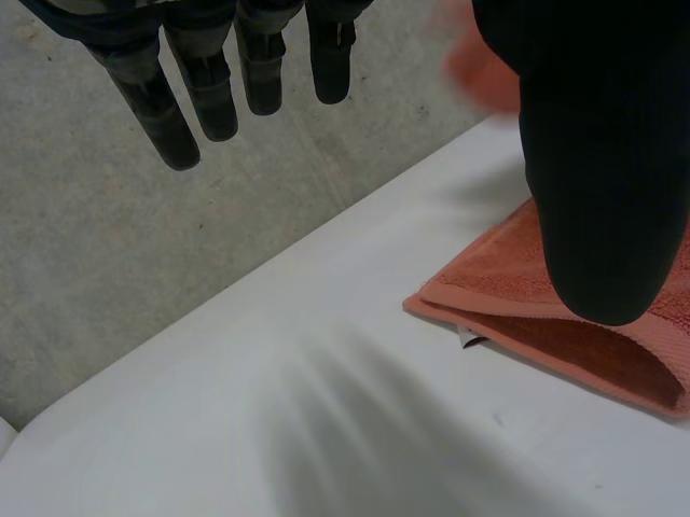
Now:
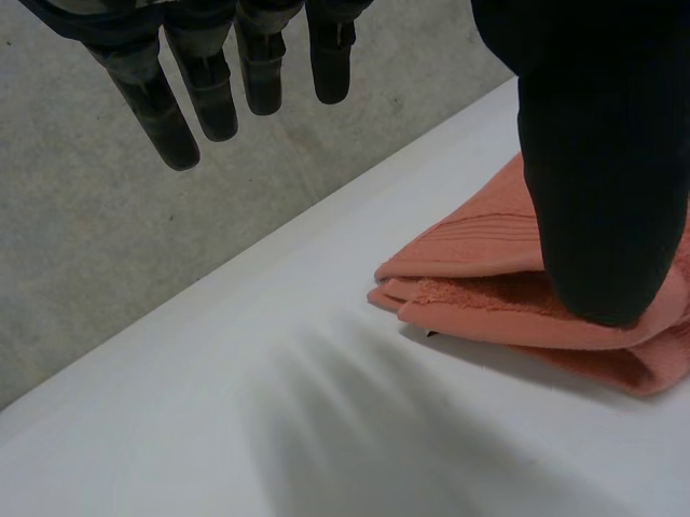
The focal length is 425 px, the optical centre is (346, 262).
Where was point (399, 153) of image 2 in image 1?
[425, 161]
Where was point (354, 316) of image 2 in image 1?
[389, 326]
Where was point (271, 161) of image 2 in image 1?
[298, 169]
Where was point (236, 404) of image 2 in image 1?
[273, 414]
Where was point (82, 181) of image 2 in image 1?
[116, 190]
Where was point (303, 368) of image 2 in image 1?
[340, 379]
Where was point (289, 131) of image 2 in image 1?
[316, 140]
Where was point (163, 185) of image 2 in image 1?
[193, 194]
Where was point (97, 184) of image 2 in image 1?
[130, 194]
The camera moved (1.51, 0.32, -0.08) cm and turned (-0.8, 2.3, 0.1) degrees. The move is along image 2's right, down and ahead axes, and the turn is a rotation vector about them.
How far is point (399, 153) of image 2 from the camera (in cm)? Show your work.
Same point in image 1: (425, 161)
Lens distortion: small
Corrected for the turn = (425, 161) rotated by (0.8, -2.3, -0.1) degrees = (408, 155)
Disparity in x = 408 - 399 = 9 px, too small to triangulate
Depth by eye ≈ 73.0 cm
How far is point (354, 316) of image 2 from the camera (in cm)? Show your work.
Same point in image 1: (389, 326)
Lens distortion: small
Corrected for the turn = (389, 326) rotated by (0.8, -2.3, -0.1) degrees = (372, 320)
Disparity in x = 372 - 354 = 18 px
Pixels from centre = 372 - 346 = 26 px
Depth = (focal length * move right - pixels from centre * move ahead) / disparity = (425 * 1.51 - 26 * (-0.08)) / 18 = (641.75 - (-2.08)) / 18 = 643.83 / 18 = 35.8 cm
